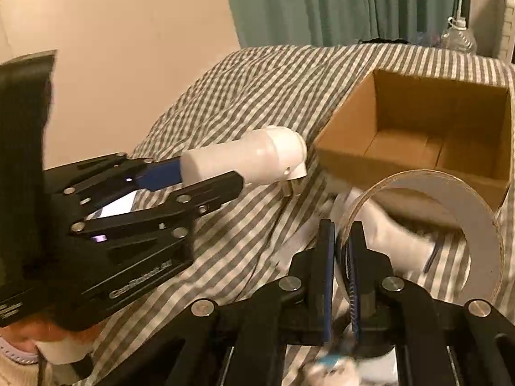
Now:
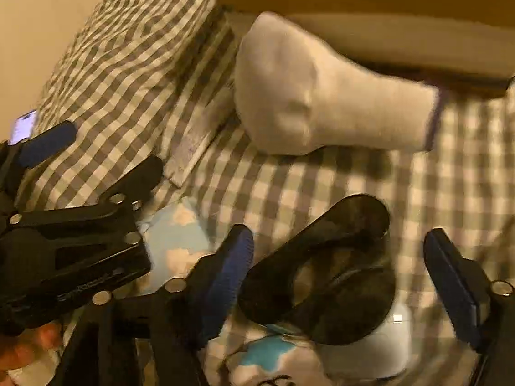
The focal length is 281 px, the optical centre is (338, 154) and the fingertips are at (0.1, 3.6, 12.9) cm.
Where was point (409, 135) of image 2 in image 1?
[417, 265]
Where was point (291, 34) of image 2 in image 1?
[367, 206]
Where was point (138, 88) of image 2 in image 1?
[257, 203]
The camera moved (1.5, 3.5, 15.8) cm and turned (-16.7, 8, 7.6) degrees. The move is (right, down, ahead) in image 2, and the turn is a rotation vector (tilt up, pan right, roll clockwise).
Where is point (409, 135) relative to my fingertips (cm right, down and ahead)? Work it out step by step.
Same point in image 1: (417, 265)
Lens distortion: too large to triangulate
Depth by eye ≈ 14.1 cm
Right of the camera = (x - centre x) * depth / focal length = (409 - 338) * 14.1 / 281 = 3.6 cm
Down from the camera = (y - centre y) * depth / focal length = (135 - 154) * 14.1 / 281 = -1.0 cm
From the fingertips = (right, down, depth) - fingertips = (3.6, -1.0, 14.1) - (0.1, 3.6, 12.9) = (3.5, -4.6, 1.2) cm
Between the fingers? no
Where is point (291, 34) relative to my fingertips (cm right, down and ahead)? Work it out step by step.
Same point in image 1: (367, 206)
Lens distortion: too large to triangulate
Depth by eye ≈ 14.3 cm
Right of the camera ≈ -2.6 cm
Down from the camera ≈ -6.6 cm
From the fingertips = (right, down, depth) - fingertips = (-2.6, -6.6, 14.3) - (0.1, 3.6, 12.9) = (-2.7, -10.2, 1.4) cm
Between the fingers? no
